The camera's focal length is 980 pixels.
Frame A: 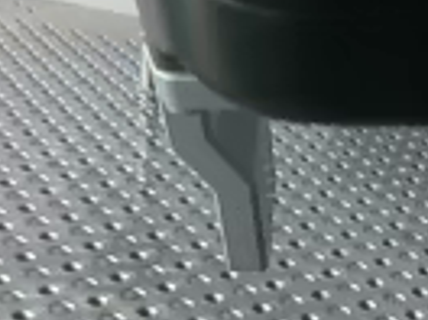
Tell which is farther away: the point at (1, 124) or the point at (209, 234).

The point at (1, 124).

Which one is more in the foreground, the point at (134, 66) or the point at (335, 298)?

The point at (335, 298).

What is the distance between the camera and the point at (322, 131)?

Approx. 580 millimetres.

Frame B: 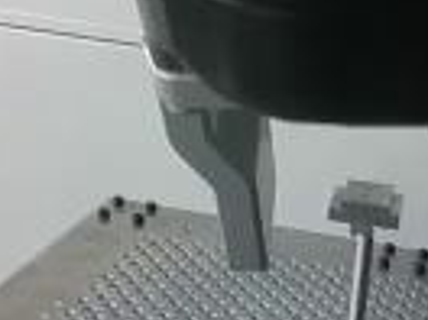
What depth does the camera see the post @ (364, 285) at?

Approx. 671 millimetres.

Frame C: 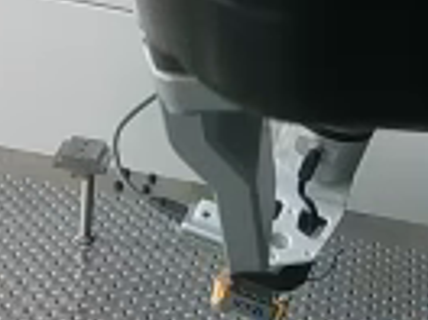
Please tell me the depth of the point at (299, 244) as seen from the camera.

Approx. 704 millimetres.

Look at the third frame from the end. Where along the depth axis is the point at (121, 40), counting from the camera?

Approx. 708 millimetres.

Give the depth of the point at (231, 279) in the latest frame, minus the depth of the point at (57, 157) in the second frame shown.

-578 millimetres.

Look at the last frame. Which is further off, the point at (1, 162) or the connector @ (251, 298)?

The point at (1, 162).

